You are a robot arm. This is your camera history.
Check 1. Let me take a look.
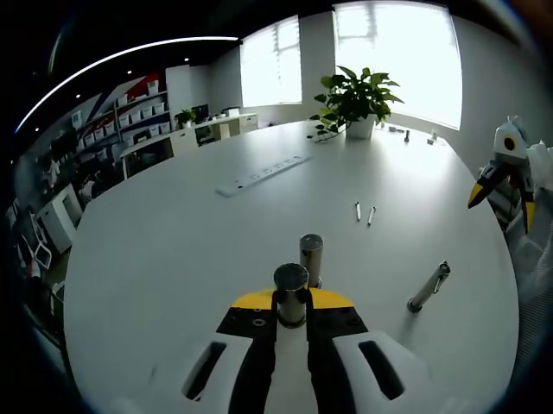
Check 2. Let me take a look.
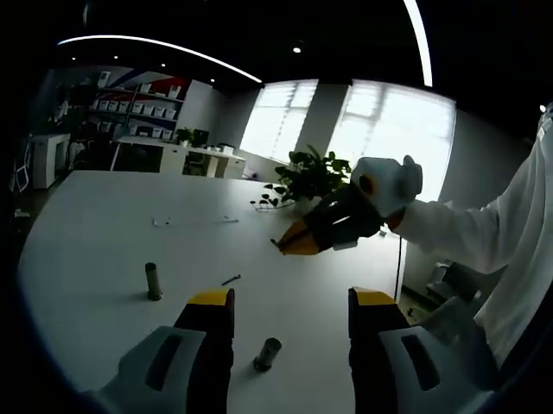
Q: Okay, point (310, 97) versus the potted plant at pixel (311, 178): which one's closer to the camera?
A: the potted plant at pixel (311, 178)
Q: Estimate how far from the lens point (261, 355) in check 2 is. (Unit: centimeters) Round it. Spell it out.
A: seventeen centimetres
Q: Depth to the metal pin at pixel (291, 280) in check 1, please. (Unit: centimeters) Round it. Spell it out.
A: ten centimetres
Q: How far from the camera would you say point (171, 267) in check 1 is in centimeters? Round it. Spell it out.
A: twenty centimetres
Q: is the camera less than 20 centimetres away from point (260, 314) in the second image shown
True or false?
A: false
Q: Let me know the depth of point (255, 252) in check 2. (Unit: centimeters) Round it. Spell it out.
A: forty-seven centimetres
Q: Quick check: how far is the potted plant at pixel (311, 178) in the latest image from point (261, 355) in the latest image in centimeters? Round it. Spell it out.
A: seventy-eight centimetres
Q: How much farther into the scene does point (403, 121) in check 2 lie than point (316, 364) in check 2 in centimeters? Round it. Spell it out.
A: one hundred seventy centimetres
